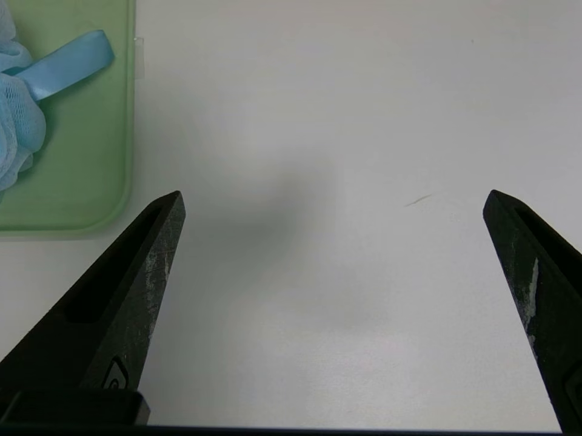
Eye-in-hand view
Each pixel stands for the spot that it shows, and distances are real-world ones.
Pixel (439, 177) to pixel (249, 181), how far?
138 millimetres
Is it more than 150 millimetres from the camera to pixel (249, 181)?
yes
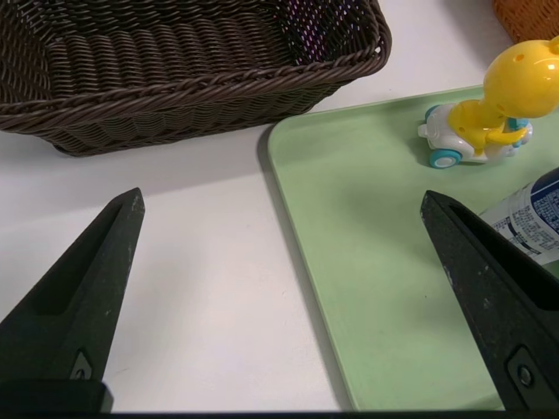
Pixel (57, 286) to pixel (15, 223), how far?
261 millimetres
Is it more than 100 millimetres from the camera to pixel (15, 223)?
yes
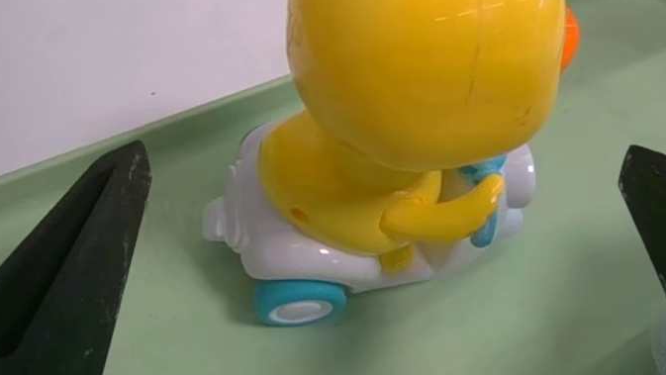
Pixel (142, 0) to pixel (462, 274), how far?
161 millimetres
Is it more than 400 millimetres from the camera to pixel (454, 278)?
no
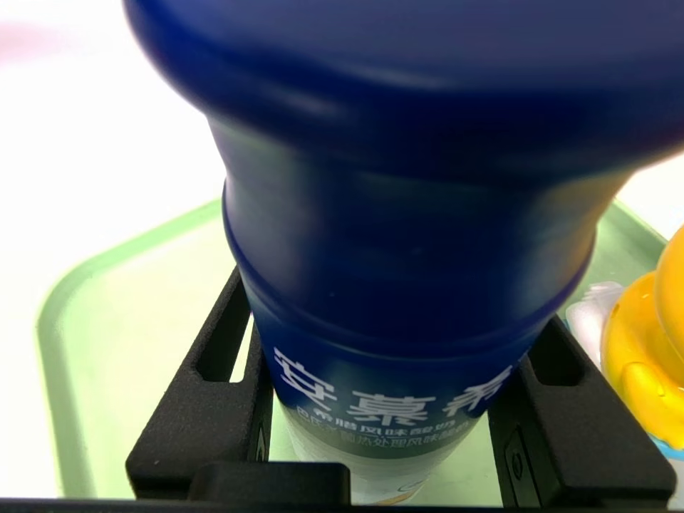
Pixel (393, 468) to pixel (162, 425), how far?
50 millimetres
Is it more than 30 millimetres from the camera to pixel (271, 478)?
yes
